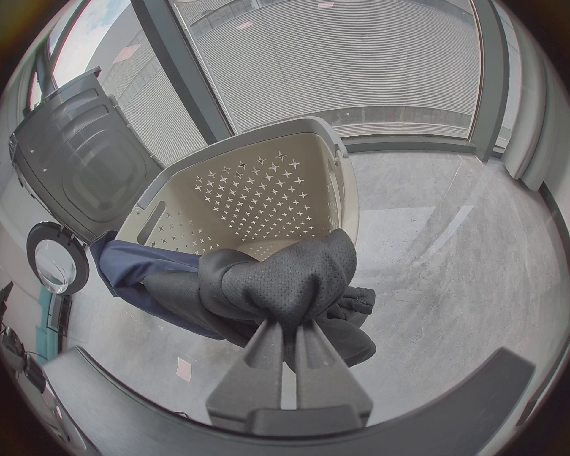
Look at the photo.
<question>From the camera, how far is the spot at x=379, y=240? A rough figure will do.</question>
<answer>17 in.</answer>
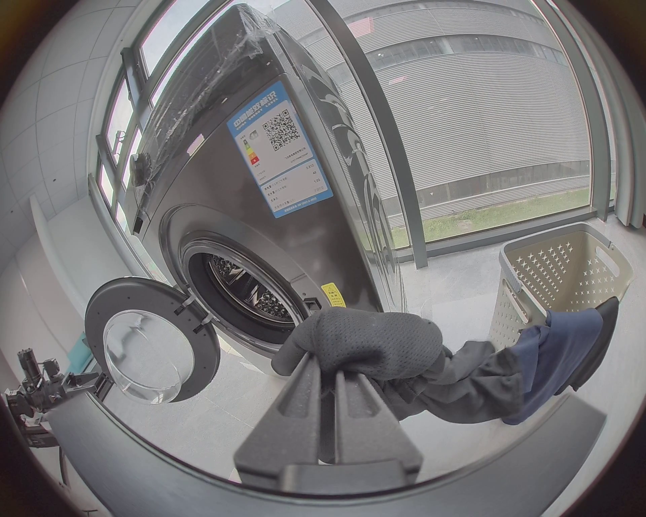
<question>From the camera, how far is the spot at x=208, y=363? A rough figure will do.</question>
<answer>17 in.</answer>
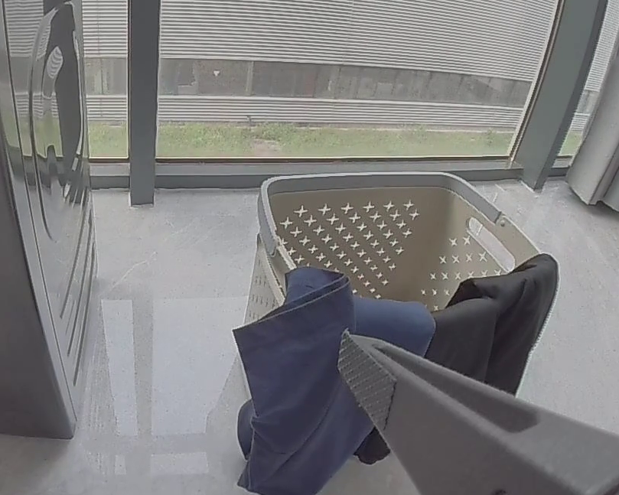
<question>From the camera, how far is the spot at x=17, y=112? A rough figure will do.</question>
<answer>9 in.</answer>
